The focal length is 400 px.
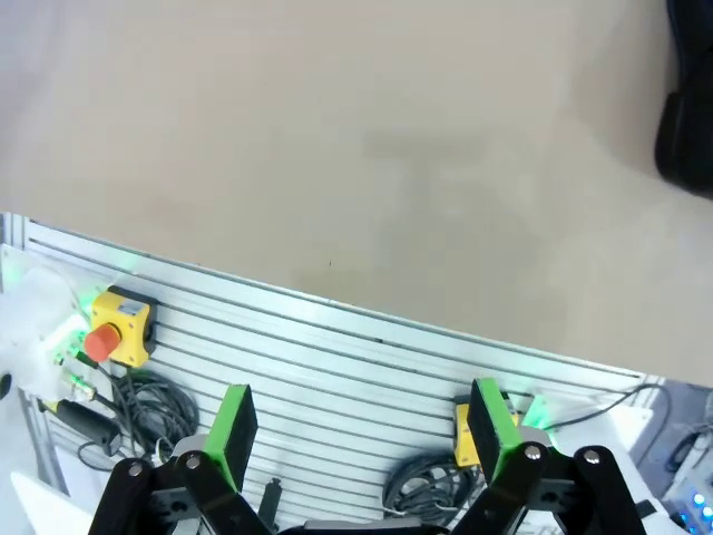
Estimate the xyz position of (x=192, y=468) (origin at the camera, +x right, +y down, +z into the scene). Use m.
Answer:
(-0.040, 0.048, 0.086)

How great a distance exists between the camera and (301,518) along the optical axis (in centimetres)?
60.2

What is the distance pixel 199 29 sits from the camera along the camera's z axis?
0.830 feet

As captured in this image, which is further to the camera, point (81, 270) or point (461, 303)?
point (81, 270)

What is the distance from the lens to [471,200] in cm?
29.0

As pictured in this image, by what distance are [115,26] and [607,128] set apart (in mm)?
412

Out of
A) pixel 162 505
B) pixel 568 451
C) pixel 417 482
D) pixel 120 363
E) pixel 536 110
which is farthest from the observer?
pixel 417 482

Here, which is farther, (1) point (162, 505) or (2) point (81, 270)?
(2) point (81, 270)

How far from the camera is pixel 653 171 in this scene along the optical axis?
27.1 centimetres

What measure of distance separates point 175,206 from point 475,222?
235 millimetres

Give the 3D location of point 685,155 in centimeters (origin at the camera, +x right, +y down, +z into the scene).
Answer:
(24.8, -9.0, 22.3)

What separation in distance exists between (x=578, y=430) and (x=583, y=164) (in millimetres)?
383

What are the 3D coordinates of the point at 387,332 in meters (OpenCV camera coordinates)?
(0.036, 0.068, 0.475)

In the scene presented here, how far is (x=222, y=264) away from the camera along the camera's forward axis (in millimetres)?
315

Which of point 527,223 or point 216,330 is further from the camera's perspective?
point 216,330

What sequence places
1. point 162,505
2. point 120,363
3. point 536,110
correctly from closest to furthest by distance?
point 162,505 < point 536,110 < point 120,363

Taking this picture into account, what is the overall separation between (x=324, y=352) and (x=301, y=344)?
3.0 cm

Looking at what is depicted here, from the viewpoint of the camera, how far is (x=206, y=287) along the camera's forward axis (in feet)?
1.539

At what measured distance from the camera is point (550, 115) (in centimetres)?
26.4

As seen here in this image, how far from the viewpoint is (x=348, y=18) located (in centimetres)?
24.9

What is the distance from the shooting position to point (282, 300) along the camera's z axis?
46.9cm

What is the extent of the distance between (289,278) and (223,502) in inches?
9.70

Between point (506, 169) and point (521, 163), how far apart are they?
14 millimetres
